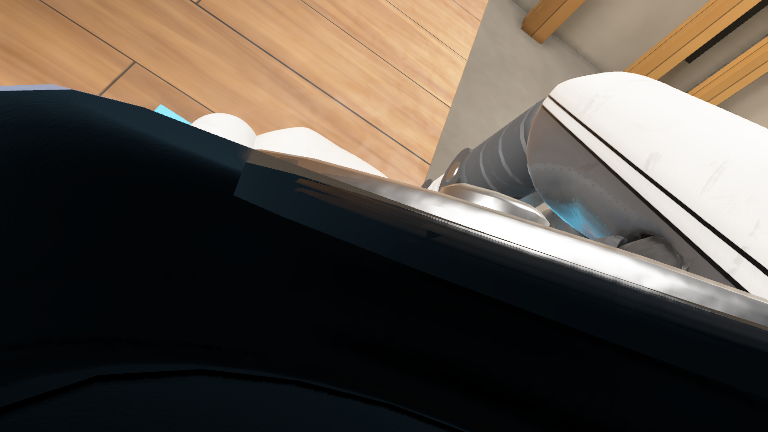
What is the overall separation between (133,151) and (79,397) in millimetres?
21

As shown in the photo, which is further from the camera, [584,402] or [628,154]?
[628,154]

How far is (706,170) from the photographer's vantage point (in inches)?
3.84

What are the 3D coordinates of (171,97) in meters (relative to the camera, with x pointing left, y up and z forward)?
(0.223, 0.124, 0.611)

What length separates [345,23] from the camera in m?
0.82

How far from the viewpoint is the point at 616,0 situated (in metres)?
2.58

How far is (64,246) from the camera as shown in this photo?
4.9 cm

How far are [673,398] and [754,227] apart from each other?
0.03 metres

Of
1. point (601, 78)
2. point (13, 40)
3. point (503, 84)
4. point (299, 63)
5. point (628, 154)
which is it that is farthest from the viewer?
point (503, 84)

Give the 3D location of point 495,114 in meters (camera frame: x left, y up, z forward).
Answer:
(-0.419, 0.381, 2.188)

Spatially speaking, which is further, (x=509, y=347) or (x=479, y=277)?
(x=509, y=347)

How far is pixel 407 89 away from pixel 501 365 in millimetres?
771

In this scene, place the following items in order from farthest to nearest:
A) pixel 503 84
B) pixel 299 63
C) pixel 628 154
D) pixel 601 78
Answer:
pixel 503 84 > pixel 299 63 > pixel 601 78 > pixel 628 154

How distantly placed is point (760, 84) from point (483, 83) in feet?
3.76

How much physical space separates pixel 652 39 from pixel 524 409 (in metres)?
2.97

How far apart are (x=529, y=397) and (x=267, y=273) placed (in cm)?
3.9

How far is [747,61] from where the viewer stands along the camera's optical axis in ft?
7.14

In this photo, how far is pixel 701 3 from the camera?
249.2 cm

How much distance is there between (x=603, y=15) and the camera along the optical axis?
264.6 cm

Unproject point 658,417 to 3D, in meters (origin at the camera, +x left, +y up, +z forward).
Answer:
(-0.034, -0.025, 0.071)

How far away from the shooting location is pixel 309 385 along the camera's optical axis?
0.07 meters

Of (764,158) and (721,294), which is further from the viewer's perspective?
(764,158)

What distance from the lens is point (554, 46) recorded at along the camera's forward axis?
8.904 feet
